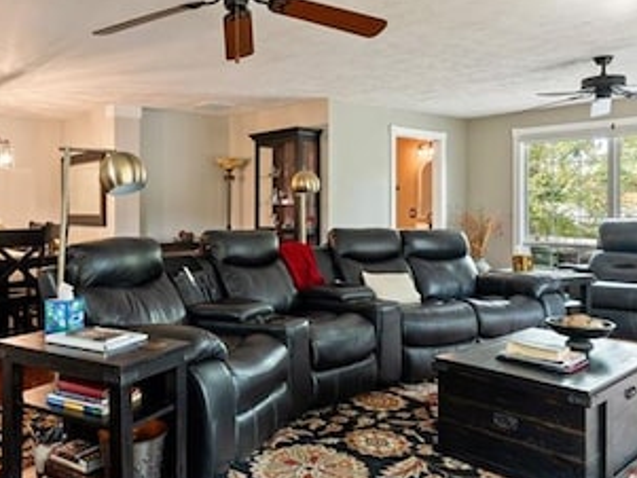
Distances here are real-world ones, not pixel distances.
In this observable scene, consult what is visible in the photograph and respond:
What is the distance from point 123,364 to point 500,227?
7.28 metres

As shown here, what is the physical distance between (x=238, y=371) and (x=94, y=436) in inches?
27.5

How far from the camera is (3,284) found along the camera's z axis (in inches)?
193

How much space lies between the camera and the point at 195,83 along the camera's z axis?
583 centimetres

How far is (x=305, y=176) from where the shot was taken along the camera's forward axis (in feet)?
19.0

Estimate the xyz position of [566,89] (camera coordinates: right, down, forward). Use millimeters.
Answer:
(2390, -1466, 6778)

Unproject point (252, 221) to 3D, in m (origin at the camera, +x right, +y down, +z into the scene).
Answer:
(-0.86, -0.22, 7.75)

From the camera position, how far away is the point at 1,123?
23.9ft

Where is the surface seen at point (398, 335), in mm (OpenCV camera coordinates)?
(496, 637, 4184)

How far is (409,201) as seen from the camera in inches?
371

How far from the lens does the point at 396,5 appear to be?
382 cm

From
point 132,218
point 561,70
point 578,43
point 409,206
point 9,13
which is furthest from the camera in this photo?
point 409,206

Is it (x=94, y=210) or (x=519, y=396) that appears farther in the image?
(x=94, y=210)

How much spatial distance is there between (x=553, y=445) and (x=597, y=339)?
0.84 meters

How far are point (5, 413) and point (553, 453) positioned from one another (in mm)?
2234

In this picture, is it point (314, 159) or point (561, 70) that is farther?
point (314, 159)

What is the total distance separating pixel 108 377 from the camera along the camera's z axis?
1994 mm

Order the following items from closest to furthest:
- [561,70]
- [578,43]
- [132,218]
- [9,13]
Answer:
1. [9,13]
2. [578,43]
3. [561,70]
4. [132,218]

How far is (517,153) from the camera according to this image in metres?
8.47

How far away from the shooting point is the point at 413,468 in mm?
2893

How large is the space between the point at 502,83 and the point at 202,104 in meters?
3.13

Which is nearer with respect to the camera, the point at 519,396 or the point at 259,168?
the point at 519,396

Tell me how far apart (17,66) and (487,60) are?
12.4 ft
